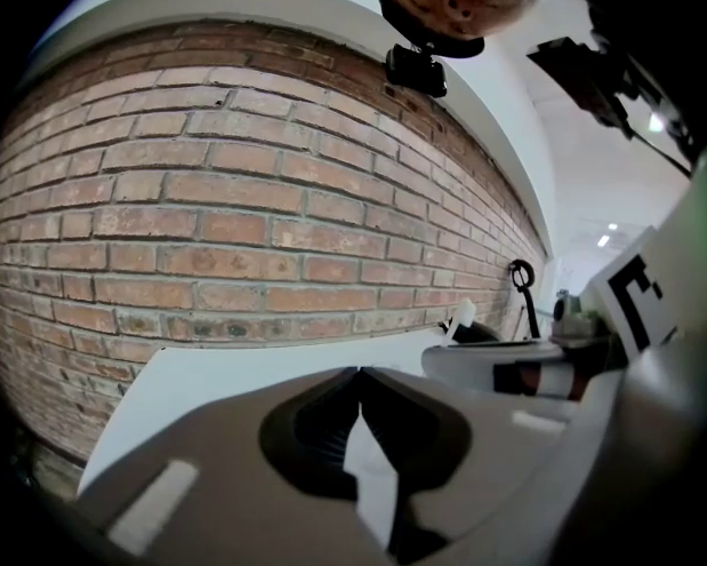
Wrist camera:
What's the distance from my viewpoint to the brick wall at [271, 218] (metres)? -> about 0.255 meters
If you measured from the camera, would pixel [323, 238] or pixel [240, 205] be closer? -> pixel [240, 205]
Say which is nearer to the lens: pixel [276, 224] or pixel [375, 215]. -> pixel [276, 224]
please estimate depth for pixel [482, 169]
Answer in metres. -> about 0.504 meters
